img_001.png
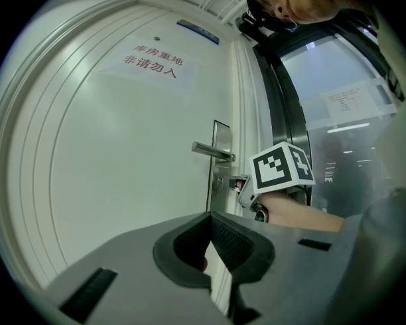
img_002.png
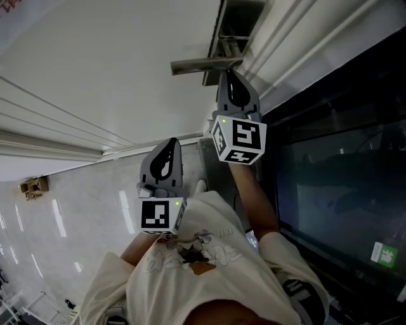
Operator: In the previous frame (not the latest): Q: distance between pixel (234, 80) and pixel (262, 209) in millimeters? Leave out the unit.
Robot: 551
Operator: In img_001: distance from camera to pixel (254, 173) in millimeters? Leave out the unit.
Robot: 146
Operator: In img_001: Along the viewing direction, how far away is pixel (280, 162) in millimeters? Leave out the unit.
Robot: 117
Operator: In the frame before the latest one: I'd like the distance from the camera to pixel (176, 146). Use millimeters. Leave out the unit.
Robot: 251
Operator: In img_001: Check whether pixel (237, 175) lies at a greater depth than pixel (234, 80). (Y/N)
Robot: N
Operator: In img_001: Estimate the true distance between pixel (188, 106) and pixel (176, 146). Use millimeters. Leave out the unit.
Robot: 131
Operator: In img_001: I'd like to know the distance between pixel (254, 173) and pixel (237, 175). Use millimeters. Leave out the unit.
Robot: 172
